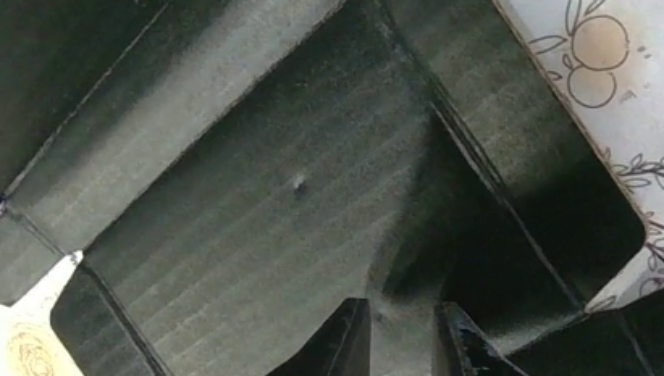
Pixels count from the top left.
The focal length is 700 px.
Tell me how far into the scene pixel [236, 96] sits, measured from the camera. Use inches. That's 6.3in.
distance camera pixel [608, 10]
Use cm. Around 12.0cm.
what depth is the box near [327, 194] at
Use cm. Its depth is about 15.6cm.
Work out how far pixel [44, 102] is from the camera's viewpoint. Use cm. Roughly 17.0cm from the viewpoint.
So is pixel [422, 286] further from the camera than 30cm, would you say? No.
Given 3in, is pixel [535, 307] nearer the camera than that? No.
